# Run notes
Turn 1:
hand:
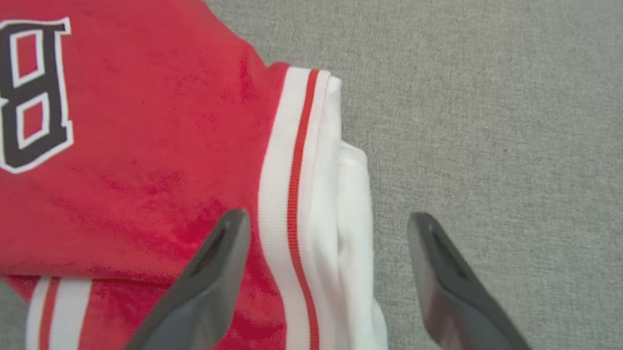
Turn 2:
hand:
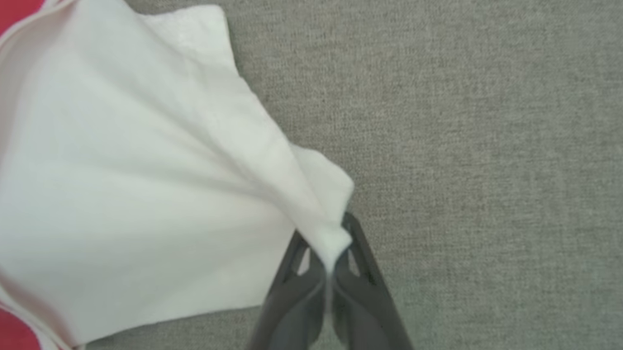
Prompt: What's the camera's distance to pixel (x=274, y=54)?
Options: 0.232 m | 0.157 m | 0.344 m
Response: 0.157 m

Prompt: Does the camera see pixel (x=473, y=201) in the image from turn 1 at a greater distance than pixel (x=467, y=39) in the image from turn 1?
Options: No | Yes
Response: No

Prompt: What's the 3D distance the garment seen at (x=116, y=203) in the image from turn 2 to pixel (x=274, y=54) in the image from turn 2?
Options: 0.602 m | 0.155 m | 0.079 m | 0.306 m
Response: 0.079 m

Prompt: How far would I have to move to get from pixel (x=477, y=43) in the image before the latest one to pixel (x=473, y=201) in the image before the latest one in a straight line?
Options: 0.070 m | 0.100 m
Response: 0.100 m

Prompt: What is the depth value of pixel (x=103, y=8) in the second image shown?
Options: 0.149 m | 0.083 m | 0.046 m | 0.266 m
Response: 0.149 m

